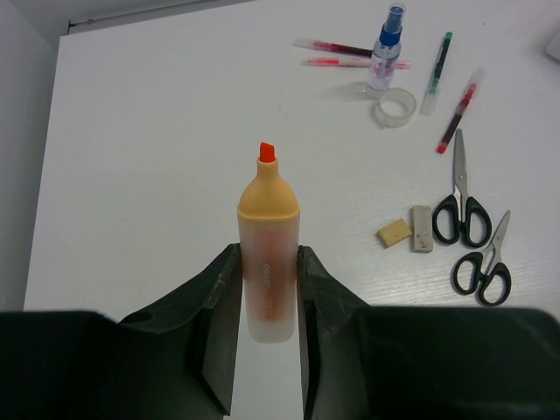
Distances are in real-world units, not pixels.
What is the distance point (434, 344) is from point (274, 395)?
0.366 metres

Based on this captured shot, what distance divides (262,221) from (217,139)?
36.2 cm

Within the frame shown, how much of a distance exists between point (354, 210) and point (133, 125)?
33.4 centimetres

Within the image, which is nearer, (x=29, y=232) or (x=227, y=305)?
(x=227, y=305)

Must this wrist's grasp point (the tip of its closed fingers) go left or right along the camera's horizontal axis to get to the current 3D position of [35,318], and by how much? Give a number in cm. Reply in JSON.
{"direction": "left", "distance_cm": 1.9}

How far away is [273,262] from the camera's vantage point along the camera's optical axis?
13.8 centimetres

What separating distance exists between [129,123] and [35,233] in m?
0.192

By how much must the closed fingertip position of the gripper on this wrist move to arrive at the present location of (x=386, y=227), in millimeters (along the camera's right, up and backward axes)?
(125, 2, -242)

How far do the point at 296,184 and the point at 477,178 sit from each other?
0.722 feet

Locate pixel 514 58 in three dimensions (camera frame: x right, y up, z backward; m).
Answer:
(0.319, 0.214, -0.464)

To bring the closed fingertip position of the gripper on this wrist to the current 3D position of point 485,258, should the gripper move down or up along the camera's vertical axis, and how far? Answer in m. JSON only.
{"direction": "down", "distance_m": 0.033}

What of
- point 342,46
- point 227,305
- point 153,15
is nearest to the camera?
point 227,305

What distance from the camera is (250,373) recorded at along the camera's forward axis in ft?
1.185

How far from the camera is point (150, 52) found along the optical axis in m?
0.533

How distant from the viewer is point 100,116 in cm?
49.9

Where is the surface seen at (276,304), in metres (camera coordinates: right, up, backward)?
(-0.002, -0.040, -0.150)

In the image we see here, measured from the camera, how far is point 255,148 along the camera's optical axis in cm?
45.5

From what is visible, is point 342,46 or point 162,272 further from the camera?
point 342,46

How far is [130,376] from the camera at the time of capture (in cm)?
4.7

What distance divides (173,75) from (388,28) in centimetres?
31.4

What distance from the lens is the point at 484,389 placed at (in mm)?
29

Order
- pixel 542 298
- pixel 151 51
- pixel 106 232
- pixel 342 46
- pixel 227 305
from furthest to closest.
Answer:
1. pixel 151 51
2. pixel 342 46
3. pixel 106 232
4. pixel 542 298
5. pixel 227 305

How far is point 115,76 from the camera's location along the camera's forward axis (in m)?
0.524

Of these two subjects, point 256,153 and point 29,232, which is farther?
point 29,232

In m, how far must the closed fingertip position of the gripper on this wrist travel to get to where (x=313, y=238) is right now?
0.260

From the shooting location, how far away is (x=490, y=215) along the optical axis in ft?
1.293

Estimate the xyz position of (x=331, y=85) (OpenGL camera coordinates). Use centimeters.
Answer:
(6.8, 18.1, -47.8)
